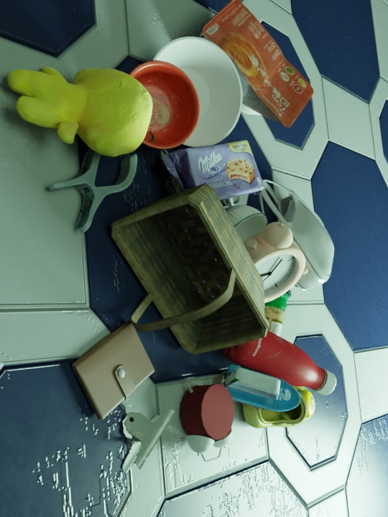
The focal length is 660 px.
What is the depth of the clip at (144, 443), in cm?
91.0
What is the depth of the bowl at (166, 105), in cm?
100.0
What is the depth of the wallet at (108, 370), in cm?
89.3
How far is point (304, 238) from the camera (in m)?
1.245
